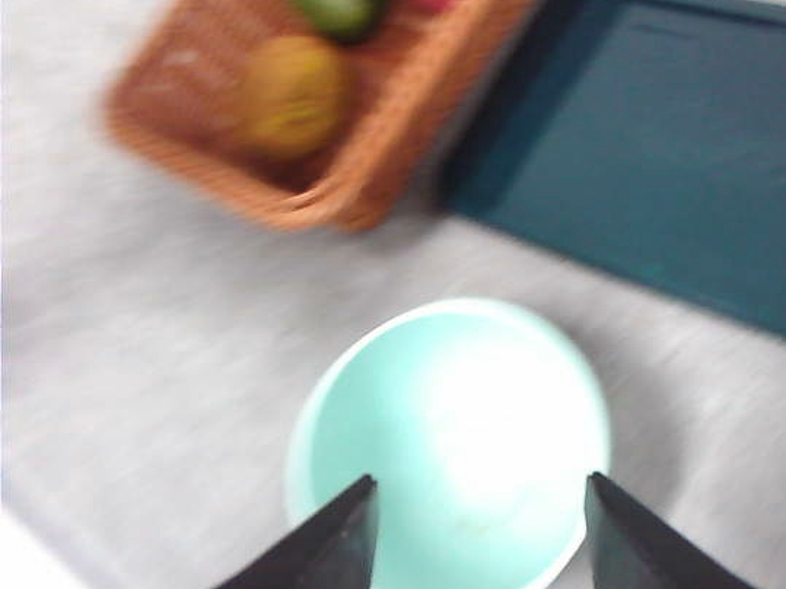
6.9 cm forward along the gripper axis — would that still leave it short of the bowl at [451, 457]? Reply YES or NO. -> YES
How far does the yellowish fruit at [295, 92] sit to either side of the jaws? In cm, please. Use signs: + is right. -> -9.8
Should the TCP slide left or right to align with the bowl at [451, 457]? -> left
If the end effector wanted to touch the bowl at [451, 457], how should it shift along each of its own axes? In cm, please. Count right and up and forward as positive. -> [-1.3, -8.5, 15.2]
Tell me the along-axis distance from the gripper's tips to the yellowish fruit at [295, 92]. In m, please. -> 0.272
